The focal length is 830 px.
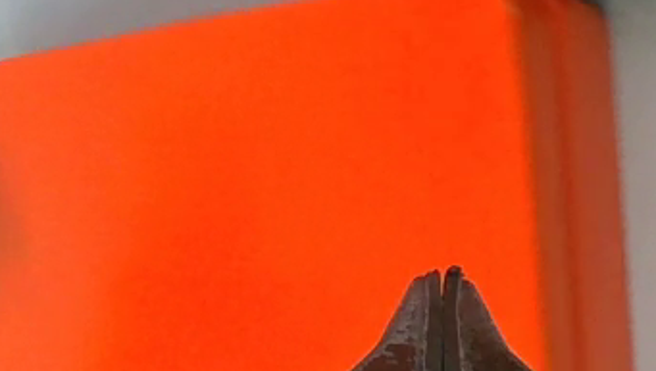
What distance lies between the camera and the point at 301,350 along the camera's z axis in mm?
260

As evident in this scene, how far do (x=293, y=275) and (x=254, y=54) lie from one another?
68mm

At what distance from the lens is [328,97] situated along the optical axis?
0.24 meters

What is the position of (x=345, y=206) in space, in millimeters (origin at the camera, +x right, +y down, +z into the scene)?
(6, 6, 244)

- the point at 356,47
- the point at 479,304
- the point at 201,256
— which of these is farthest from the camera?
the point at 201,256

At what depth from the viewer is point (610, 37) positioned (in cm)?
26.6

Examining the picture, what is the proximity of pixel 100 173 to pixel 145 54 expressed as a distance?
4.9cm

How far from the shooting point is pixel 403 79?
0.23 metres

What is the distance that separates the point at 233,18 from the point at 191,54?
2.2cm

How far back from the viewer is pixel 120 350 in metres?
0.32

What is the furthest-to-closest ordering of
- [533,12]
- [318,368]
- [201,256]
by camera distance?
[201,256], [318,368], [533,12]

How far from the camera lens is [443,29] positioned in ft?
0.72

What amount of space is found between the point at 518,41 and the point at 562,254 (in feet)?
0.20

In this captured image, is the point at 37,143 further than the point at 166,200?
Yes

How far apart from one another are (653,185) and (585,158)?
40mm

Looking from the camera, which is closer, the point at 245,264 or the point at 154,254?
the point at 245,264

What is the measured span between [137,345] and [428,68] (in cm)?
15.5

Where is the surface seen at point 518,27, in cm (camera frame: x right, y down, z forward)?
(4.9, -4.0, 20.9)

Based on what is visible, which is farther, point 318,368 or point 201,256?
point 201,256

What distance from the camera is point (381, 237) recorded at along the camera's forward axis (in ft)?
0.78

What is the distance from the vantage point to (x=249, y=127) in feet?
0.86

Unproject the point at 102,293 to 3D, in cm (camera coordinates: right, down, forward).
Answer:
(-8.0, 3.9, 31.7)

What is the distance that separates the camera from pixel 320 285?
0.25m
